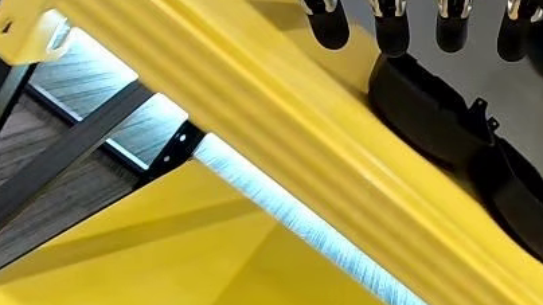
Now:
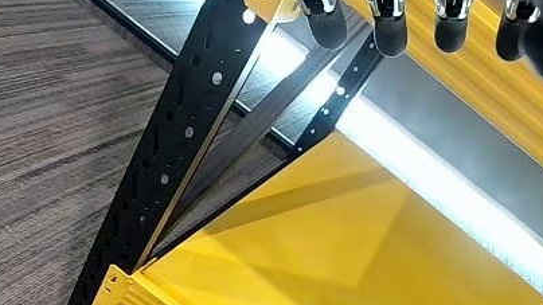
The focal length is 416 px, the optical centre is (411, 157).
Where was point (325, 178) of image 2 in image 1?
[172, 211]
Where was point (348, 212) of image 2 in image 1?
[194, 251]
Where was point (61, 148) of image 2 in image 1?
out of view
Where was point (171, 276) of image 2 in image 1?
out of view
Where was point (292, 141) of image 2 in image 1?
[145, 167]
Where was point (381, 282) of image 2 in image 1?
out of view
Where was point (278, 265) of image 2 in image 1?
out of view
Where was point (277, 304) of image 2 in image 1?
out of view
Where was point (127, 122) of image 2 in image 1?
out of view
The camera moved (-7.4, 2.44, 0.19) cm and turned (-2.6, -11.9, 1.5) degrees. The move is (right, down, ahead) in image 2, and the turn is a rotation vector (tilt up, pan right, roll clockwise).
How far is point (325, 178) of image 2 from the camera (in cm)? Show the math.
Same point in image 1: (172, 211)
Lens distortion: small
Without the rotation = (172, 211) rotated by (2.6, 11.9, -1.5) degrees = (278, 193)
Disparity in x = 278 − 325 = -47 px
Pixels from centre = 278 − 411 = -133 px
Depth = (focal length × move right − pixels from centre × move ahead) ÷ disparity = (416 × (-7.4) − (-133) × 0.19) ÷ (-47) = (-3078.4 − (-25.27)) ÷ (-47) = -3053.13 ÷ (-47) = 65.0 cm
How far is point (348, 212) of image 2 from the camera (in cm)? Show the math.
Same point in image 1: (194, 251)
Lens distortion: small
Without the rotation = (194, 251) rotated by (2.6, 11.9, -1.5) degrees = (298, 229)
Disparity in x = 298 − 348 = -50 px
Pixels from centre = 298 − 411 = -113 px
Depth = (focal length × move right − pixels from centre × move ahead) ÷ disparity = (416 × (-7.4) − (-113) × 0.19) ÷ (-50) = (-3078.4 − (-21.47)) ÷ (-50) = -3056.93 ÷ (-50) = 61.1 cm
